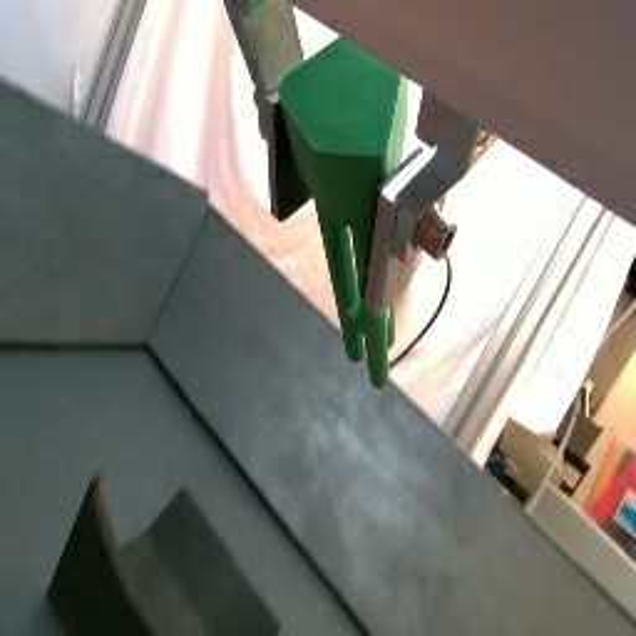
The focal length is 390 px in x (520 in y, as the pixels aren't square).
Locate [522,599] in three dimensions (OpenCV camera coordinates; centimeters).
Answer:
(22.6, 22.4, 41.1)

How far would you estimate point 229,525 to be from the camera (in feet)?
1.29

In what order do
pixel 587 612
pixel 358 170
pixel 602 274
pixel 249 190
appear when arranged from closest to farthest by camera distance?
pixel 358 170
pixel 587 612
pixel 602 274
pixel 249 190

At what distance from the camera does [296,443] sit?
0.47 metres

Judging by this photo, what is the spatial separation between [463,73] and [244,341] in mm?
485

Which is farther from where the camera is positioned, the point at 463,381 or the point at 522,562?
the point at 463,381

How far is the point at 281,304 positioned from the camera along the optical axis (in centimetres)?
57.4

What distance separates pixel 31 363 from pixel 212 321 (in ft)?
0.72

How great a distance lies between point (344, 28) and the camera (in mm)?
83

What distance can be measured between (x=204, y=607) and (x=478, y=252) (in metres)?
0.50

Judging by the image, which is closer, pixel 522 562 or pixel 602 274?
pixel 522 562

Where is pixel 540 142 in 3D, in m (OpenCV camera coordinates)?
(0.041, -0.024, 0.069)

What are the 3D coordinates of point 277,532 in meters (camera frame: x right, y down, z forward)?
(-0.037, 0.176, 0.427)

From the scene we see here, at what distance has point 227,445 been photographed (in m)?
0.47

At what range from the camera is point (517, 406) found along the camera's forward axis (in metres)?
0.53

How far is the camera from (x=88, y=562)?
0.23 m

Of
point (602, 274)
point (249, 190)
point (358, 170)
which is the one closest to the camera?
point (358, 170)

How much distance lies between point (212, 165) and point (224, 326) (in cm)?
32.8

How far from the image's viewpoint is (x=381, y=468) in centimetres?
46.8

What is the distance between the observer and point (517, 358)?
509mm

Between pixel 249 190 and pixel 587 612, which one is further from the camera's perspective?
pixel 249 190

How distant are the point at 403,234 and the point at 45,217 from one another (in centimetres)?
44.5

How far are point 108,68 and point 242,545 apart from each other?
2.908 feet
